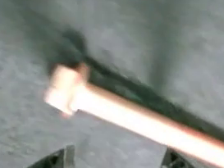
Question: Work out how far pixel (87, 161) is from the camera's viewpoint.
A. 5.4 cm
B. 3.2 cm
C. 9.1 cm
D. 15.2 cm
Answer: D

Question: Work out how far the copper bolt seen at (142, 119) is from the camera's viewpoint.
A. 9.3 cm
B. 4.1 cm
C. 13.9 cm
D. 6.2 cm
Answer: C

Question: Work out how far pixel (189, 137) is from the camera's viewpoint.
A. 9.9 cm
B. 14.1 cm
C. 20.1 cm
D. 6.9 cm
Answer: B

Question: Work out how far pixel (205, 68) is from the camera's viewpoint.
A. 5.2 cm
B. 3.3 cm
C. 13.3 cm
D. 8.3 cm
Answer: C

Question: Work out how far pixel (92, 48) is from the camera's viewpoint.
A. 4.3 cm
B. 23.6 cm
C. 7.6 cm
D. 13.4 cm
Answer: D

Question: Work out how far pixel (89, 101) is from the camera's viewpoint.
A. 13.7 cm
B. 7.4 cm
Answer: A

